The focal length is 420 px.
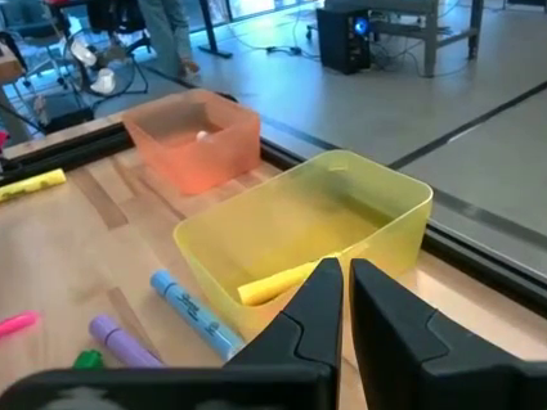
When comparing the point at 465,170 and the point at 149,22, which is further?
the point at 149,22

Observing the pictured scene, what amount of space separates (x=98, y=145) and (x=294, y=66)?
3.353m

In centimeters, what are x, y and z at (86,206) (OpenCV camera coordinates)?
(-22.6, 0.2, 53.3)

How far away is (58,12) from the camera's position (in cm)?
354.4

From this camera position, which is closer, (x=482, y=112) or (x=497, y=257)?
(x=497, y=257)

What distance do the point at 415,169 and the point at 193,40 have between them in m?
3.645

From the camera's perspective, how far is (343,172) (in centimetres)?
41.4

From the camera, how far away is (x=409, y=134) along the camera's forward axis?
2359mm

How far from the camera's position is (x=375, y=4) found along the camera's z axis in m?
3.112

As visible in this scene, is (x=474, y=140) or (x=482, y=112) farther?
(x=482, y=112)

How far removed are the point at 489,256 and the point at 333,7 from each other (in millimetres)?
3362

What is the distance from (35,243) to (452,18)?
3.771m

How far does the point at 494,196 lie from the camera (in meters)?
1.763

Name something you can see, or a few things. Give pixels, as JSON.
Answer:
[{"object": "yellow bin", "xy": [385, 212]}]

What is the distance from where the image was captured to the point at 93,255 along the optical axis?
445mm

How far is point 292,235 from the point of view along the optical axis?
0.412 metres

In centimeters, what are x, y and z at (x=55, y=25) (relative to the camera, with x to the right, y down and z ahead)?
(-175.9, -146.5, 358.0)

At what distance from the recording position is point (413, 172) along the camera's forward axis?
79.33 inches
